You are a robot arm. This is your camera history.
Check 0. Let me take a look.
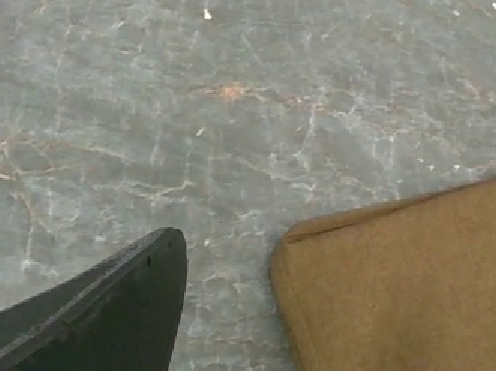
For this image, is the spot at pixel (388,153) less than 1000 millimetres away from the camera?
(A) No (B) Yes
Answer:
B
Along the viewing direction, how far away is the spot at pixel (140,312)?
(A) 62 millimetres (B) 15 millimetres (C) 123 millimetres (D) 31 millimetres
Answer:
C
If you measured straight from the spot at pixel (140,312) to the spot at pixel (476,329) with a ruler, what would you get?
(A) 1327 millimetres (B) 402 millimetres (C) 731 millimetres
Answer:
B
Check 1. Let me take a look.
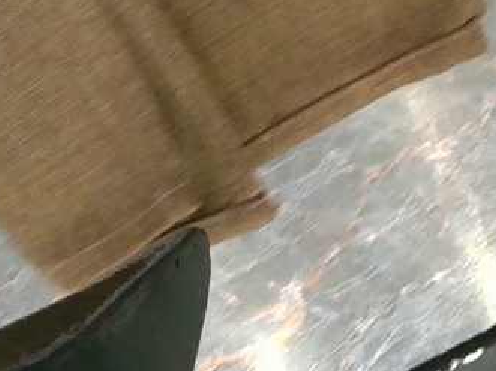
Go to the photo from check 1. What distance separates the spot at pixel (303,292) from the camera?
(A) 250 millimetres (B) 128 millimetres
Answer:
A
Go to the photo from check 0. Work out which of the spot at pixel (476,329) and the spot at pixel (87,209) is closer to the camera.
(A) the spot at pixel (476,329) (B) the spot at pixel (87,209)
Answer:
B
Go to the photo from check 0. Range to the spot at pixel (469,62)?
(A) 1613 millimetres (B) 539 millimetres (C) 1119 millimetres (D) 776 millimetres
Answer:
B
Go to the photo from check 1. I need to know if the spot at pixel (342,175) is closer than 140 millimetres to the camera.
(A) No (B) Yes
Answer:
A
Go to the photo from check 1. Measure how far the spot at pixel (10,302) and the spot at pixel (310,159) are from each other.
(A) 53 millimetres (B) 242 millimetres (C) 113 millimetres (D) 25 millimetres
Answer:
C
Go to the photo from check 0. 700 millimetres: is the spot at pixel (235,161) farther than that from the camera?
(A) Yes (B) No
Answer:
B
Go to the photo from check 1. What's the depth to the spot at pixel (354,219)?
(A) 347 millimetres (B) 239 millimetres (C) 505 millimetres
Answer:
B
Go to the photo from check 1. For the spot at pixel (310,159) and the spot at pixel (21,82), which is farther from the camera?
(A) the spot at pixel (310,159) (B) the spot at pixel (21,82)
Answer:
A
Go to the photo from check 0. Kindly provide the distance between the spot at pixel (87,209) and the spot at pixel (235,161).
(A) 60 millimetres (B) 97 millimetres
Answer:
B
